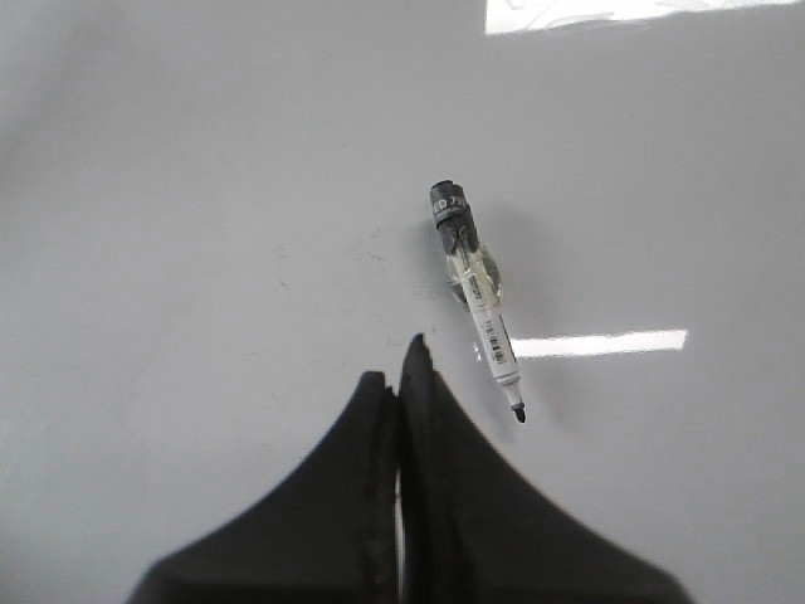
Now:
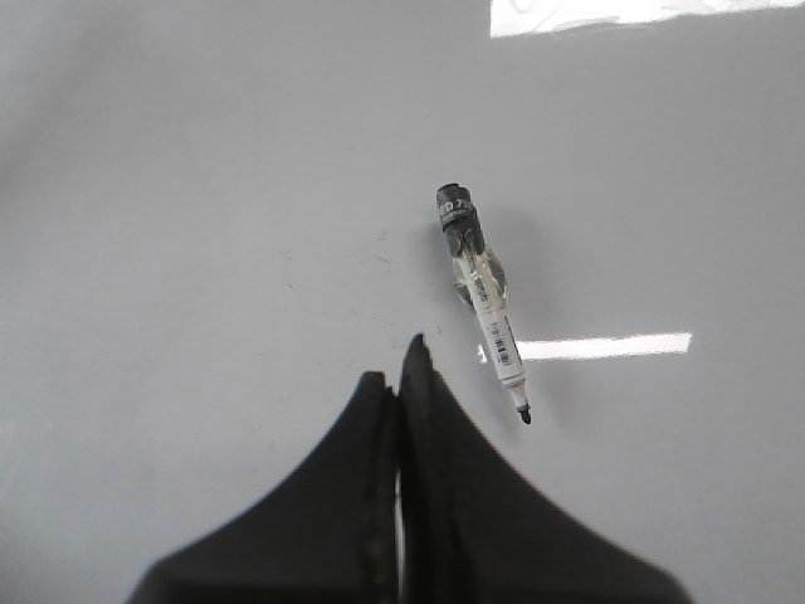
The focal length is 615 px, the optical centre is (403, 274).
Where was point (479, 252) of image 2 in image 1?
[473, 249]
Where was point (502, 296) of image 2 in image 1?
[496, 294]
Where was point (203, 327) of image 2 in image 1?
[196, 326]
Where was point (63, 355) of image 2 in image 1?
[56, 355]
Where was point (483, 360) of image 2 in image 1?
[478, 358]
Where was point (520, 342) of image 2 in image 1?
[514, 340]
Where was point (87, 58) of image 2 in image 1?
[80, 57]
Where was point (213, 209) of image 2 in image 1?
[206, 208]
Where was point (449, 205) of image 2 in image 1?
[443, 203]
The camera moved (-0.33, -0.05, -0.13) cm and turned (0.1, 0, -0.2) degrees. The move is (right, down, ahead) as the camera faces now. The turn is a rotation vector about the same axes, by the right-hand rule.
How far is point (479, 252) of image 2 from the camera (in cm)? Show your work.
In image 1: (473, 249)
Lens distortion: small
Corrected for the turn = (473, 249) rotated by (-0.1, 0, 0.2) degrees = (473, 250)
Disparity in x = 473 − 479 = -6 px, too small to triangulate
Depth ≈ 33.8 cm
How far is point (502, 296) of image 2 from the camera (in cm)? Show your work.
In image 1: (496, 294)
Lens distortion: small
Corrected for the turn = (496, 294) rotated by (-0.1, 0, 0.2) degrees = (496, 295)
Disparity in x = 496 − 502 = -6 px, too small to triangulate
Depth ≈ 34.5 cm
